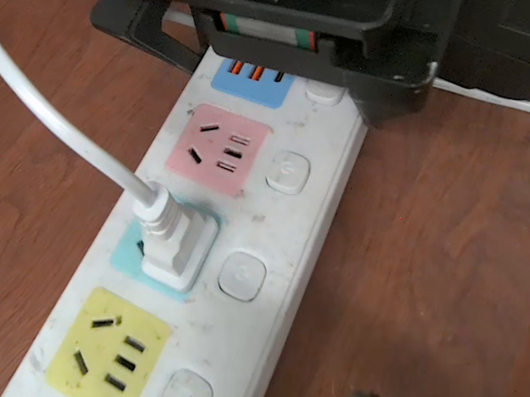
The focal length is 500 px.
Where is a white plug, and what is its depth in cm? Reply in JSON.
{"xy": [180, 232], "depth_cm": 15.8}
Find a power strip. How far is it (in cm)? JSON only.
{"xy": [160, 361], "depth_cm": 15.5}
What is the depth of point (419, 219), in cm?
20.4
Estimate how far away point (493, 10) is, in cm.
19.2
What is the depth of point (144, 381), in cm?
15.2
